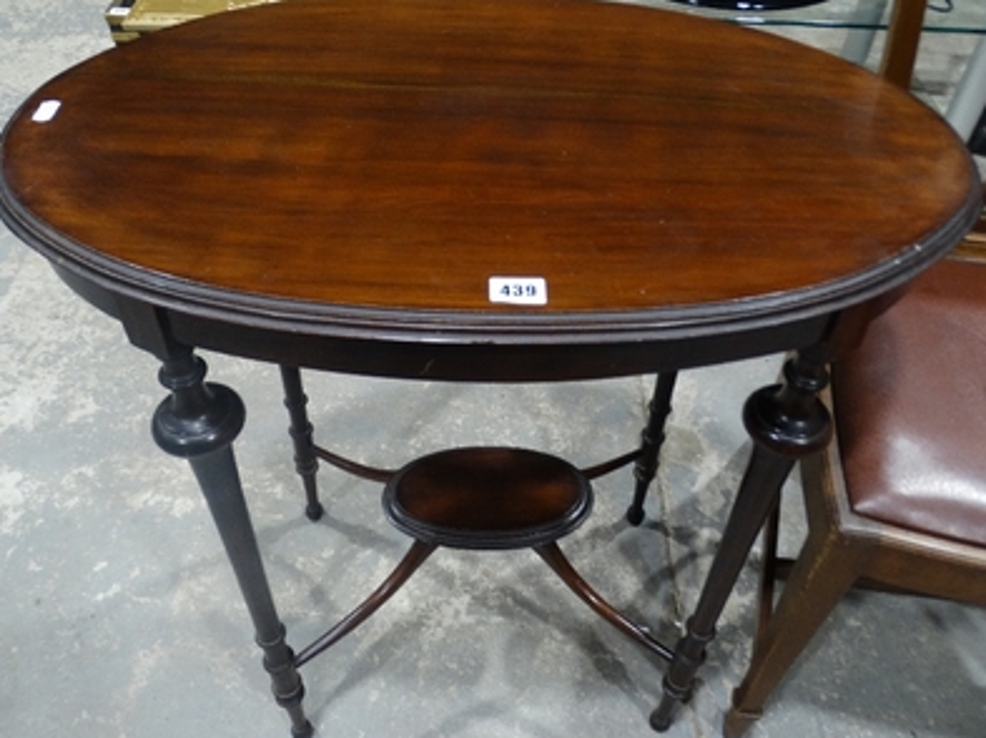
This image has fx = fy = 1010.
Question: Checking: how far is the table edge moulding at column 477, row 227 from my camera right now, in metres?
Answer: Approximately 0.790 metres

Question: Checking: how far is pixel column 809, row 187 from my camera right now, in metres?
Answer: Approximately 0.842 metres

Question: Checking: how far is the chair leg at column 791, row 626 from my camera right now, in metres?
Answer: Approximately 1.031 metres

